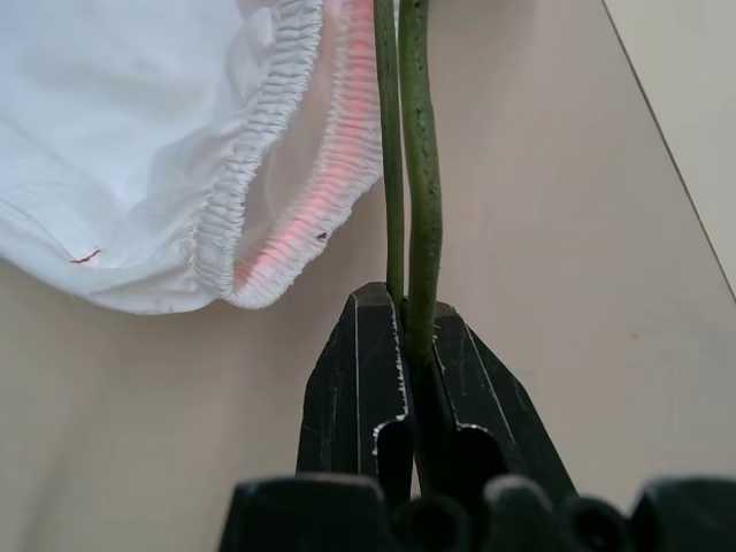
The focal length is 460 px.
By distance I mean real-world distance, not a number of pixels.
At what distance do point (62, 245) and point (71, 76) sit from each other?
8.0cm

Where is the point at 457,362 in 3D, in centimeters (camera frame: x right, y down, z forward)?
(1.4, 1.3, 6.6)

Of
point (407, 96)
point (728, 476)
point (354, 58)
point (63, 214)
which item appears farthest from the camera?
point (728, 476)

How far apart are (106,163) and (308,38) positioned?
0.350 feet

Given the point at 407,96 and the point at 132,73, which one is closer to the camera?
the point at 407,96

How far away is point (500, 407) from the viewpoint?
61mm

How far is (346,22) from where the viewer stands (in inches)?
4.70

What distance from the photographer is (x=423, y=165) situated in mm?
63

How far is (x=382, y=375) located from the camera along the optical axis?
63 mm

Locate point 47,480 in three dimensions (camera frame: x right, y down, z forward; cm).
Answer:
(-11.1, 7.3, 15.9)

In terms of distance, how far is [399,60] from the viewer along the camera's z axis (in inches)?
2.47

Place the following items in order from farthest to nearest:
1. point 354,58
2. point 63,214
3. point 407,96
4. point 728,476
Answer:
point 728,476 → point 63,214 → point 354,58 → point 407,96

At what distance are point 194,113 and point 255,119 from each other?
0.275ft

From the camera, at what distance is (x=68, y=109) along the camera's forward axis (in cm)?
18.1

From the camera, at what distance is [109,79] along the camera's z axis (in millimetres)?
188

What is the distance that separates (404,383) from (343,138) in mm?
86

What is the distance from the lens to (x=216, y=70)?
197 mm

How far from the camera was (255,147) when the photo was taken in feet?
0.395

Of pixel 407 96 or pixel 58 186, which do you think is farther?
pixel 58 186

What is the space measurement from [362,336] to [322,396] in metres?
0.011

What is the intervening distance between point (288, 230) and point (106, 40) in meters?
0.139

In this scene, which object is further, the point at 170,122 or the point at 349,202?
the point at 170,122

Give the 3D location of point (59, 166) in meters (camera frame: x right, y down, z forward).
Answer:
(-0.117, -0.042, 0.174)
